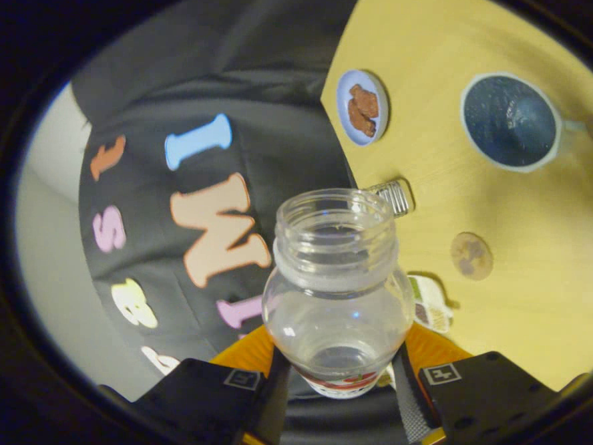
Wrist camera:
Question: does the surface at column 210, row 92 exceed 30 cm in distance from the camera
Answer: yes

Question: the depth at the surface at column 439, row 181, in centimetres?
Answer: about 27.1 cm

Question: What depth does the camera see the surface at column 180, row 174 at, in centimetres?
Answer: about 71.1 cm

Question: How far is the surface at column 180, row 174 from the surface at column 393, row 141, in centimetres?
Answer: about 70.8 cm

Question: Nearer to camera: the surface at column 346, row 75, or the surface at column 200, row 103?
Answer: the surface at column 346, row 75

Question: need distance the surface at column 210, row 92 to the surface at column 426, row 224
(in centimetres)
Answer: about 98.0 cm

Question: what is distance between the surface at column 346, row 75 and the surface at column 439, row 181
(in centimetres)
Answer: about 31.7 cm

